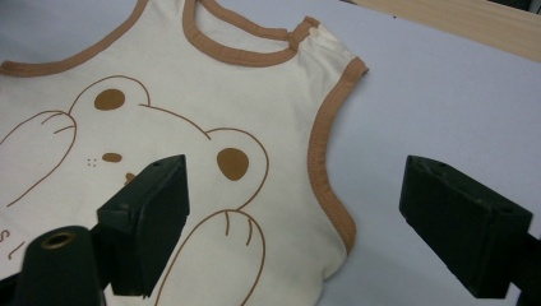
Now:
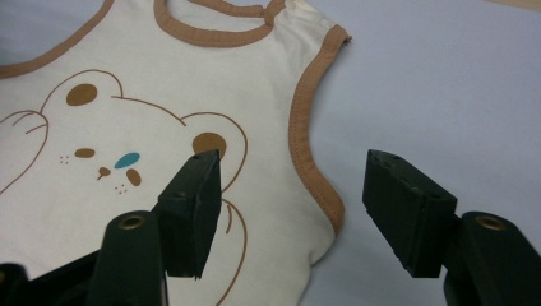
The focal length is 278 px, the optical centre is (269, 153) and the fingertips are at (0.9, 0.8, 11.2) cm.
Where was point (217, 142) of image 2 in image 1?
[240, 158]
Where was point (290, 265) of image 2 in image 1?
[304, 280]
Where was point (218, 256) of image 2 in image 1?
[238, 267]
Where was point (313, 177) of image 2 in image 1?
[328, 199]
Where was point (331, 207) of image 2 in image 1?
[344, 228]
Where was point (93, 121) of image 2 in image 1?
[121, 127]
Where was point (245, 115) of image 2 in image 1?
[267, 134]
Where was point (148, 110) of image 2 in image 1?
[175, 121]
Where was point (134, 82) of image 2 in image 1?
[161, 92]
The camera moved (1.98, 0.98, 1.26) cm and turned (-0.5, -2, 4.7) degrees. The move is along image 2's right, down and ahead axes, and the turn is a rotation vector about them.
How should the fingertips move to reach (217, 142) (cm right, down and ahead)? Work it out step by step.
In image 1: (240, 158)
Lens distortion: small
With the camera's turn undone = (240, 158) rotated by (0.5, 2, -4.7) degrees = (250, 158)
Shift in x = 250 - 217 = 33 px
Pixels from centre = 250 - 269 = -19 px
Depth = (focal length · move right - pixels from centre · move ahead) / shift = (278 · 1.98 - (-19) · 1.26) / 33 = (550.44 - (-23.94)) / 33 = 574.38 / 33 = 17.4 cm
Right of the camera = (x - centre x) · depth / focal length = (217 - 269) · 17.4 / 278 = -3.3 cm
Down from the camera = (y - centre y) · depth / focal length = (142 - 153) · 17.4 / 278 = -0.7 cm
From the fingertips = (right, down, depth) - fingertips = (-3.3, -0.7, 17.4) - (0.9, 0.8, 11.2) = (-4.2, -1.5, 6.2) cm
If I closed now, would that point be between the fingertips? no
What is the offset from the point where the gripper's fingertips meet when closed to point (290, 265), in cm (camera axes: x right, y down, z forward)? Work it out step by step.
In image 1: (304, 280)
Lens distortion: small
With the camera's turn undone = (304, 280) rotated by (0.5, 2, -4.7) degrees = (324, 274)
Shift in x = 324 - 290 = 34 px
Pixels from centre = 324 - 269 = 55 px
Depth = (focal length · move right - pixels from centre · move ahead) / shift = (278 · 1.98 - 55 · 1.26) / 34 = (550.44 - 69.3) / 34 = 481.14 / 34 = 14.2 cm
Right of the camera = (x - centre x) · depth / focal length = (290 - 269) · 14.2 / 278 = 1.1 cm
Down from the camera = (y - centre y) · depth / focal length = (265 - 153) · 14.2 / 278 = 5.7 cm
From the fingertips = (right, down, depth) - fingertips = (1.1, 5.7, 14.2) - (0.9, 0.8, 11.2) = (0.2, 4.9, 3.0) cm
If I closed now, would that point be between the fingertips? no
